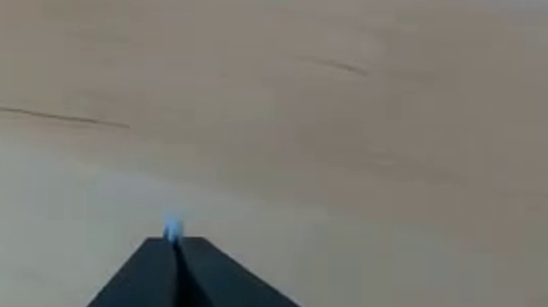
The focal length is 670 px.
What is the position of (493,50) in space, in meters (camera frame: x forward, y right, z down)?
(0.123, 0.036, -0.017)

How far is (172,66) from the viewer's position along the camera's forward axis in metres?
0.135

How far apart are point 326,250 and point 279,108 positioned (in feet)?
0.091

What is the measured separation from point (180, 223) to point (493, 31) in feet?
0.214

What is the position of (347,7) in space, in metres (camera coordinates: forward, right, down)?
(0.129, 0.013, -0.027)

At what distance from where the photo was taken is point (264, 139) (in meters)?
0.130

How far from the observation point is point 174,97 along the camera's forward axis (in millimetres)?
135

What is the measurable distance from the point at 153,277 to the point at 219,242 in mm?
45

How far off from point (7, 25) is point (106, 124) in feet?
0.114

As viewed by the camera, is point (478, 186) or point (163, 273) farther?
point (478, 186)

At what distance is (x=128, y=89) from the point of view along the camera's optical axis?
13.7 centimetres

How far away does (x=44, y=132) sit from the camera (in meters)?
0.140

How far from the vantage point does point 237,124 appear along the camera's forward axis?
0.432 feet

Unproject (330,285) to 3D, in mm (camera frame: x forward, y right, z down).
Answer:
(126, 10, 24)

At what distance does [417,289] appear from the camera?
12.3cm

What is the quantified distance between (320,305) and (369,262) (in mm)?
12

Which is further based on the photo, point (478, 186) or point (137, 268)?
point (478, 186)

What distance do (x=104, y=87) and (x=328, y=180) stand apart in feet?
0.164

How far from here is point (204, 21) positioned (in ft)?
0.441

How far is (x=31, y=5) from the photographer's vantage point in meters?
0.143
